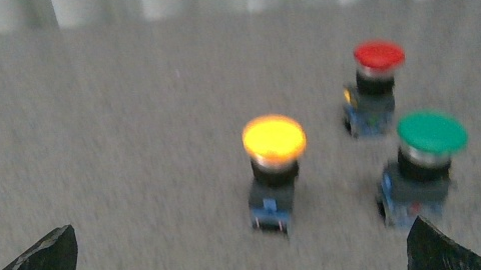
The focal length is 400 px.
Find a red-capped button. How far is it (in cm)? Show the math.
Position in the image: (380, 55)
Opposite edges: (355, 56), (404, 56)
Apparent size = 404 - 355 = 49 px
Real size ≈ 3.6 cm
Distance = focal length * real size / apparent size = 400 * 3.6 / 49 = 29.4 cm
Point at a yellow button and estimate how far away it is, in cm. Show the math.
Position in the image: (275, 140)
Opposite edges: (243, 140), (306, 140)
Apparent size = 306 - 243 = 63 px
Real size ≈ 3.8 cm
Distance = focal length * real size / apparent size = 400 * 3.8 / 63 = 24.1 cm
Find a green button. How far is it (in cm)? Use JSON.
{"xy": [433, 132], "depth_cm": 23.6}
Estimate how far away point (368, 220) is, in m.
0.280
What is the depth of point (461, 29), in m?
0.509
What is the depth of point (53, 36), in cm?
61.1
